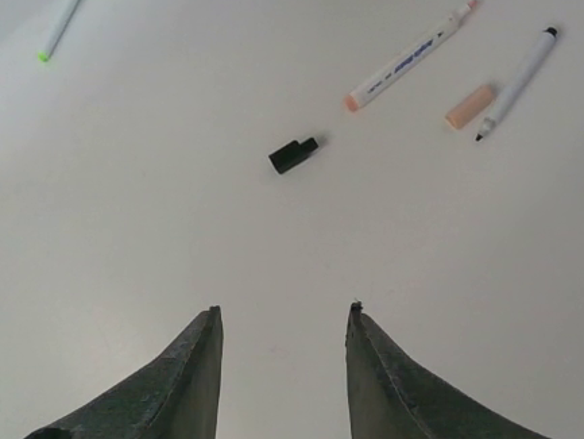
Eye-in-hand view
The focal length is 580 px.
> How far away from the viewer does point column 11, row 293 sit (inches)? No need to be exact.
Approximately 18 inches.
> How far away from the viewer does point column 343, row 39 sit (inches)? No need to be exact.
Approximately 17 inches.
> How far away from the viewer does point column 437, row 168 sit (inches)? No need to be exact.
Approximately 15 inches.
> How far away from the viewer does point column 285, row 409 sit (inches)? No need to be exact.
Approximately 14 inches.
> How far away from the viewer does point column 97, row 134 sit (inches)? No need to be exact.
Approximately 18 inches.
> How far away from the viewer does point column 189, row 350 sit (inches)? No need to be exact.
Approximately 4 inches.
